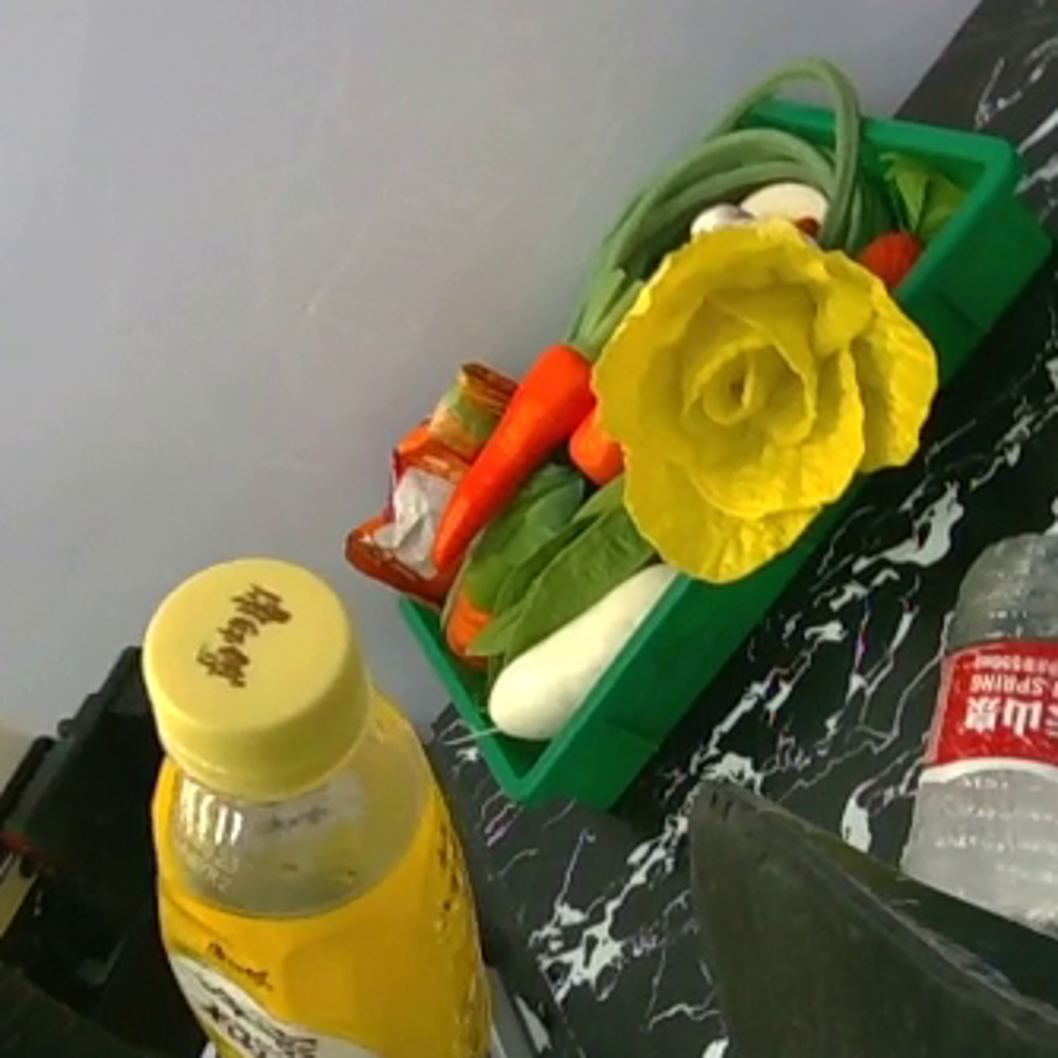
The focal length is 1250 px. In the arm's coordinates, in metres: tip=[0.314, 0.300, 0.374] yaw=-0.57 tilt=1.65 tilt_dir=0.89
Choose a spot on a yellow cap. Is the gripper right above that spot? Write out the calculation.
Yellow cap: at (254, 666)
Going straight down, the gripper lands: right of the picture
Gap right in the picture ≈ -0.009 m
Gap up in the picture ≈ 0.029 m
Picture right, in the arm's axes = (cos(yaw), sin(yaw)) = (cos(-0.57), sin(-0.57)) = (0.842, -0.540)
Picture up, in the arm's axes = (-sin(yaw), cos(yaw)) = (0.540, 0.842)
Move = gap right × picture right + gap up × picture up = -0.009 × (0.842, -0.540) + 0.029 × (0.540, 0.842) = (0.008, 0.029) m
Goal = tip + move = (0.314, 0.300) + (0.008, 0.029) = (0.322, 0.329) m
Length of the move = √(0.008² + 0.029²) = 0.030 m
Lined up (within 0.02 m)? 0.030 ≥ 0.02, so no
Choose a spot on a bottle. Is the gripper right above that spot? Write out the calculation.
Bottle: at (1043, 666)
Going straight down, the gripper lands: right of the picture
Gap right in the picture ≈ 0.007 m, after correcting for the viewing angle (in raw pixels, the point is left of the landing spot)
Gap up in the picture ≈ 0.209 m
Picture right, in the arm's axes = (cos(yaw), sin(yaw)) = (cos(-0.57), sin(-0.57)) = (0.842, -0.540)
Picture up, in the arm's axes = (-sin(yaw), cos(yaw)) = (0.540, 0.842)
Move = gap right × picture right + gap up × picture up = 0.007 × (0.842, -0.540) + 0.209 × (0.540, 0.842) = (0.119, 0.172) m
Goal = tip + move = (0.314, 0.300) + (0.119, 0.172) = (0.433, 0.472) m
Length of the move = √(0.119² + 0.172²) = 0.209 m
Lined up (within 0.02 m)? 0.209 ≥ 0.02, so no
